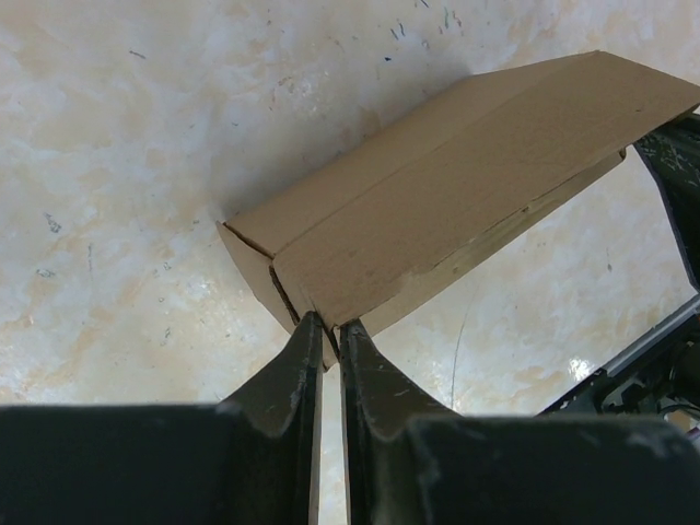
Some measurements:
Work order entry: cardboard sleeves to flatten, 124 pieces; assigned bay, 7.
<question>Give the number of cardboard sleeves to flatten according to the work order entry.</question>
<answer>The work order lists 124 pieces to flatten.</answer>
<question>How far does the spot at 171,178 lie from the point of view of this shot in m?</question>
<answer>That's 0.239m.</answer>
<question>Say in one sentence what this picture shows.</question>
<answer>A dark two-fingered gripper is at one end of a brown cardboard box on a pale, mottled surface.</answer>
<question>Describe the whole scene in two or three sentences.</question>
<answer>A long brown cardboard box lies diagonally on a cream and whitish mottled surface marked with small dark scuffs. The dark fingers of a gripper reach up from the bottom edge to the box's near end. Some black equipment with a metallic edge is partly visible at the right.</answer>
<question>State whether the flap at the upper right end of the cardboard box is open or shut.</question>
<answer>It is open.</answer>
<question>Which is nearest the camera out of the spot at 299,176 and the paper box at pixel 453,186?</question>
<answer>That's the paper box at pixel 453,186.</answer>
